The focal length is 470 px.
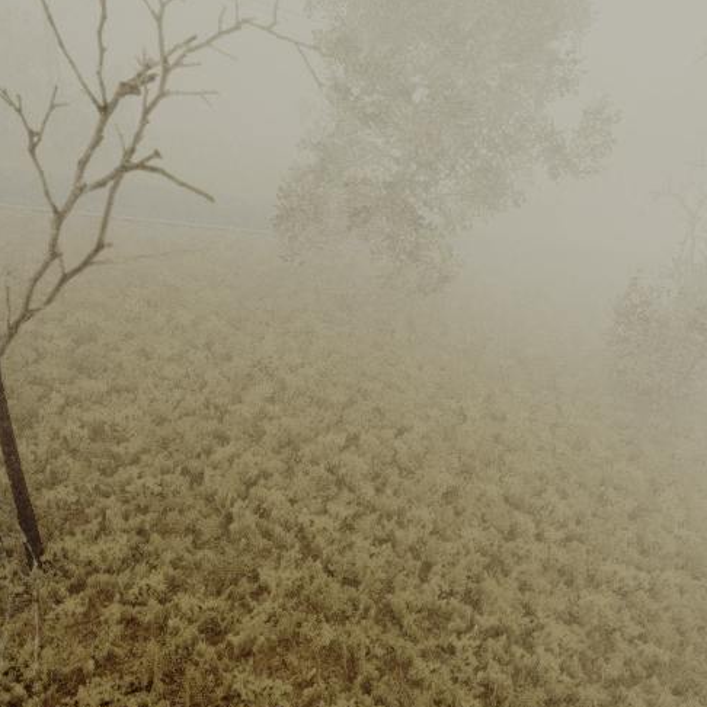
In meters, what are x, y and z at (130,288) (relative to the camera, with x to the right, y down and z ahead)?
(-6.94, -2.02, 14.81)

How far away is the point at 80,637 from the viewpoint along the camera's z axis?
6449mm

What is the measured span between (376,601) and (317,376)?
6310 mm

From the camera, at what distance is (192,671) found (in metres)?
5.74

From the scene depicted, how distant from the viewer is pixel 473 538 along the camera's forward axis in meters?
8.98

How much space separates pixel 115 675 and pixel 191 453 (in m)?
4.34

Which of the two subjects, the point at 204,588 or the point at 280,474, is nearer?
the point at 204,588

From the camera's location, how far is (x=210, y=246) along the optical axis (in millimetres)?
20074

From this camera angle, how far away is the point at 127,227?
20.5m

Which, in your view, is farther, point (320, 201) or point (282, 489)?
point (320, 201)

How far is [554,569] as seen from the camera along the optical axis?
28.7 ft

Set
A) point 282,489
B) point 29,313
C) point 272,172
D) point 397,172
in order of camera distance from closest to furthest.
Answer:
point 29,313, point 282,489, point 397,172, point 272,172

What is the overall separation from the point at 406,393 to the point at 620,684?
7634mm

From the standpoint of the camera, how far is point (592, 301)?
77.2 ft

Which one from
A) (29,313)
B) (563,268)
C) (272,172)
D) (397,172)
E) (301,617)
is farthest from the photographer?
(272,172)

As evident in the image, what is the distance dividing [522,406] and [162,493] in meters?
9.97

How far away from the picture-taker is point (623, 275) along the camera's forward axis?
3121 centimetres

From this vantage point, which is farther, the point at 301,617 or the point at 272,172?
the point at 272,172

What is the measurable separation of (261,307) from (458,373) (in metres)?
7.01

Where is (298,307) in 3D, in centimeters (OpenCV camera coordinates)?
(-186, -159, 1623)

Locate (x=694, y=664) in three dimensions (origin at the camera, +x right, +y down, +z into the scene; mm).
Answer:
(5537, 5033, 7315)

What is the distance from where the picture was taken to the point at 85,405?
10175 millimetres

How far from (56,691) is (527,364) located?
15.1 m
